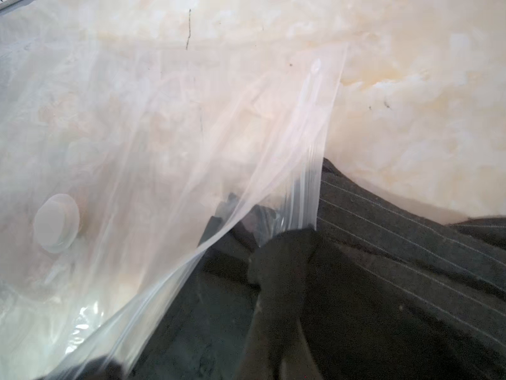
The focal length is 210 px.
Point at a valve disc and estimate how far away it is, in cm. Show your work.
Pixel: (56, 223)
Endpoints: (39, 244), (76, 203)
Size in pixels = √((76 - 39)² + (244 - 203)²) = 55 px
Physical size ≈ 6.1 cm
Distance = focal length × physical size / size in pixels = 210 × 6.1 / 55 = 23.3 cm
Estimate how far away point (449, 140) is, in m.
0.148
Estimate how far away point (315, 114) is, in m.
0.175
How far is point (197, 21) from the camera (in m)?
0.223
